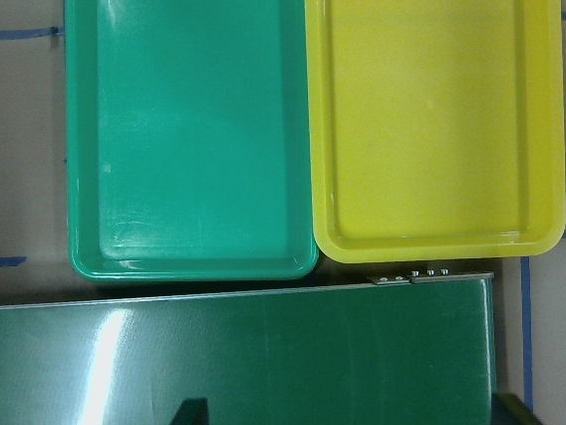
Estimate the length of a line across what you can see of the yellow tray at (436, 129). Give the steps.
Actual size ≈ 26.3 cm
Edge pixels: (311, 131), (562, 124)
Size in the image = sqrt((562 - 311)^2 + (131 - 124)^2) = 251 px
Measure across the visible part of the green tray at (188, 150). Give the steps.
Actual size ≈ 24.5 cm
Edge pixels: (67, 141), (307, 137)
Size in the image = sqrt((307 - 67)^2 + (141 - 137)^2) = 240 px
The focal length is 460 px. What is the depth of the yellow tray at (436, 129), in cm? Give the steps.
Distance = focal length * actual size / size in the image = 460 * 26.3 / 251 = 48.2 cm
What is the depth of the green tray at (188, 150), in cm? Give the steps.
Distance = focal length * actual size / size in the image = 460 * 24.5 / 240 = 47.0 cm
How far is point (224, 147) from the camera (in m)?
0.49
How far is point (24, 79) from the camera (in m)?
0.49
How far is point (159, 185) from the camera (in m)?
0.49
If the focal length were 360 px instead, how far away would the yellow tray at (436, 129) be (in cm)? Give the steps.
Distance = focal length * actual size / size in the image = 360 * 26.3 / 251 = 37.7 cm
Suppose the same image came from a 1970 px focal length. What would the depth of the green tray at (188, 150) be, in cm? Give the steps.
Distance = focal length * actual size / size in the image = 1970 * 24.5 / 240 = 201.1 cm
